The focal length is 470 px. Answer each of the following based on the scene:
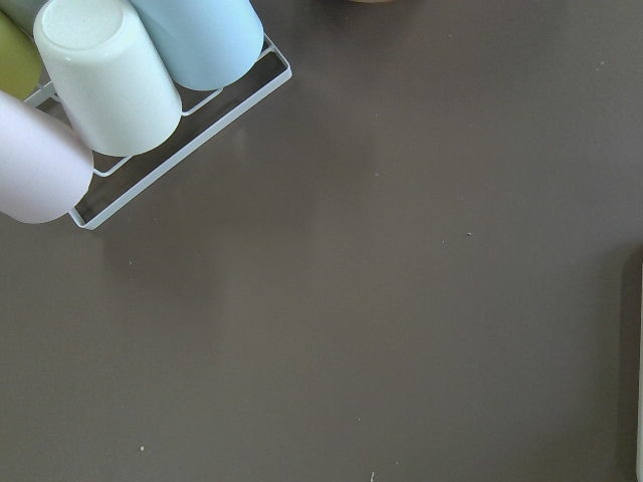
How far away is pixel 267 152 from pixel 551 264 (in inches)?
9.88

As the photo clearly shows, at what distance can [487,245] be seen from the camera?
37.9 cm

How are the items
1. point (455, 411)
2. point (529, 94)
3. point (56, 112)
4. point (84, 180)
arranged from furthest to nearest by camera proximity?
point (56, 112) > point (529, 94) > point (455, 411) > point (84, 180)

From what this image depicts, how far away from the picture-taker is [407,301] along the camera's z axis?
1.242 feet

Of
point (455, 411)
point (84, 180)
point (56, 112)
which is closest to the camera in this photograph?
point (84, 180)

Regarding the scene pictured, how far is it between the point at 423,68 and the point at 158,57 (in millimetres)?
222

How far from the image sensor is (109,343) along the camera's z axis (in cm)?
39.3

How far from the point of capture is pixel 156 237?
1.318 ft

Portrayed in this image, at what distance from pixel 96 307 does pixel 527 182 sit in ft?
1.23

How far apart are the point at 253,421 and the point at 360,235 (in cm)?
17.3

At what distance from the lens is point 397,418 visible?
36.8cm

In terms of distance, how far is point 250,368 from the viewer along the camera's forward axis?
15.02 inches

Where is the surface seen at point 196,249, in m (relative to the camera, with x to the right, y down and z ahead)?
(-0.107, 0.005, 0.398)

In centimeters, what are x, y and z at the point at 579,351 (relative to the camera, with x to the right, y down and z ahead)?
(20.0, 8.4, 36.3)

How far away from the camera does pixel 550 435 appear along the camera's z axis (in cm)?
35.7

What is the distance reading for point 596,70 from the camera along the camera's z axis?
0.39 meters

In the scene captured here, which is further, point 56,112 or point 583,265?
point 56,112

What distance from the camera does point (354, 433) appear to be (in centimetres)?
36.9

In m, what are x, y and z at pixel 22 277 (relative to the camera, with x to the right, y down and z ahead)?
(-0.261, 0.030, 0.406)

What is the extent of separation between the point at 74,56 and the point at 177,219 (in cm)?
16.9

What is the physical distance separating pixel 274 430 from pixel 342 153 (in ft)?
0.77

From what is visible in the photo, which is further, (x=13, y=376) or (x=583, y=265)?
(x=13, y=376)
